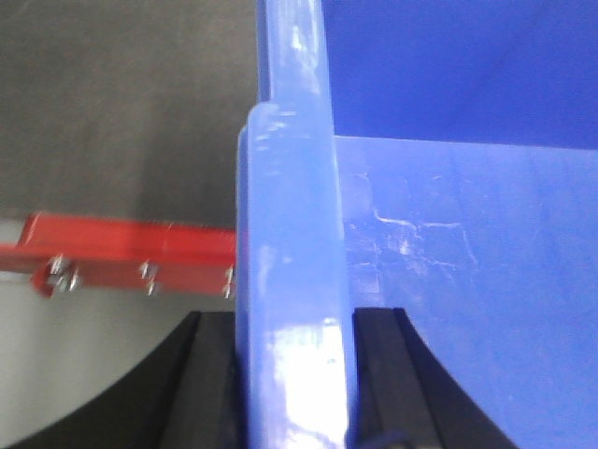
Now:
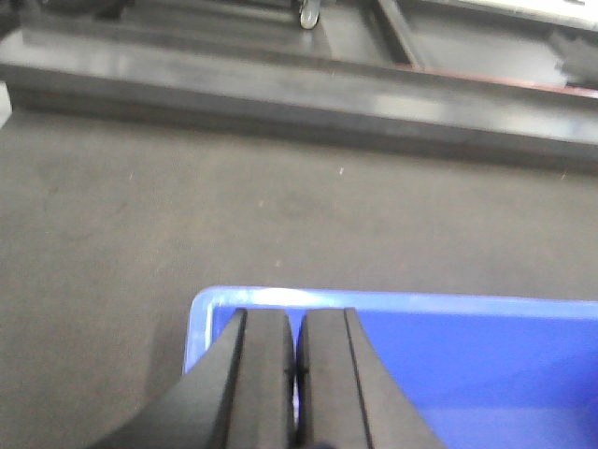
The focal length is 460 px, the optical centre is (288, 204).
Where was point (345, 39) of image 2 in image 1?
out of view
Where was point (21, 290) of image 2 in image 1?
[95, 57]
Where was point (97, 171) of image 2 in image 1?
out of view
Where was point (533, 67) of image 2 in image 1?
out of view
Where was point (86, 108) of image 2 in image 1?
out of view
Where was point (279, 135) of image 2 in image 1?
out of view
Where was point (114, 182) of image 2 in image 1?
out of view
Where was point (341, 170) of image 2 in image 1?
out of view
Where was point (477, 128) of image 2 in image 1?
out of view
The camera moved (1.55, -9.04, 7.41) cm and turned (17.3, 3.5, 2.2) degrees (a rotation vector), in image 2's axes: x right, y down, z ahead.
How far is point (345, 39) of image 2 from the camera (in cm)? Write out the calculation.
Same point in image 1: out of view, so can't triangulate
Depth ≈ 139.5 cm
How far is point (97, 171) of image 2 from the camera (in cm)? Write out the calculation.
Same point in image 1: out of view, so can't triangulate
Depth ≈ 67.6 cm
